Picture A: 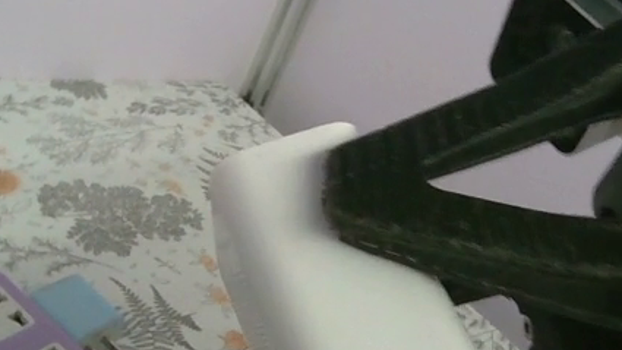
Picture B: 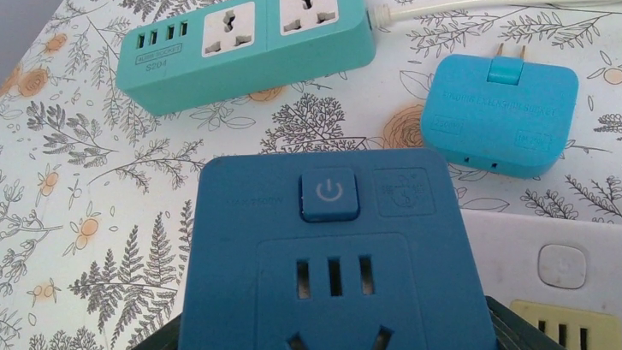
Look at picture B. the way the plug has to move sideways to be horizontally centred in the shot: left.
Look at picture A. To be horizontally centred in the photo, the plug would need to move right.
